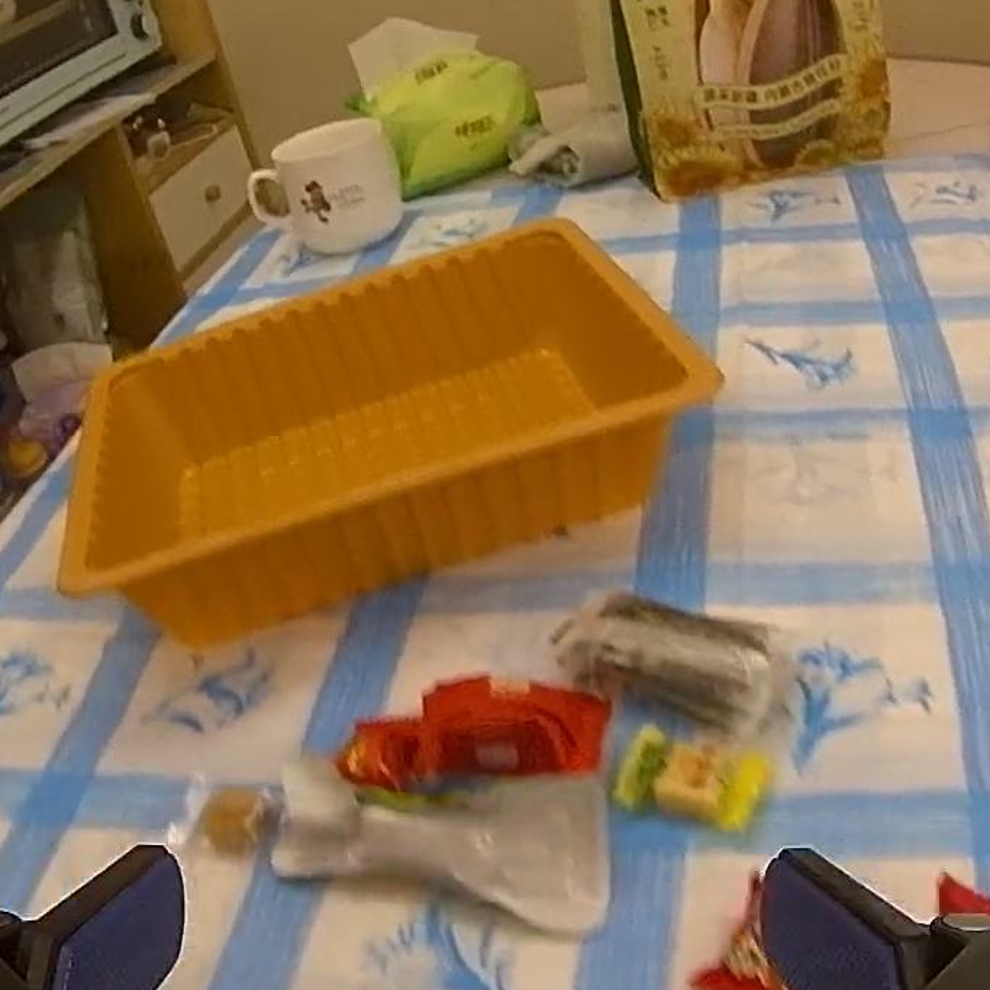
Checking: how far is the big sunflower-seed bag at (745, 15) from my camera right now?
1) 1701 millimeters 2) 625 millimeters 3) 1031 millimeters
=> 2) 625 millimeters
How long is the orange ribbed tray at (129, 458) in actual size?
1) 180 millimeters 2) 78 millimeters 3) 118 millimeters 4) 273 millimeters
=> 4) 273 millimeters
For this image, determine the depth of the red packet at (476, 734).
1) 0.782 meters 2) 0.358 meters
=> 2) 0.358 meters
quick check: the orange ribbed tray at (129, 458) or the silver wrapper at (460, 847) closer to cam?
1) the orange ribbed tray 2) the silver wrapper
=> 2) the silver wrapper
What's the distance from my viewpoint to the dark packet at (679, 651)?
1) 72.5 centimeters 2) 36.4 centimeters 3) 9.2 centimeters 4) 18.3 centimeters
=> 2) 36.4 centimeters
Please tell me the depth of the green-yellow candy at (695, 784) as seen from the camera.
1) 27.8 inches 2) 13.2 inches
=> 2) 13.2 inches
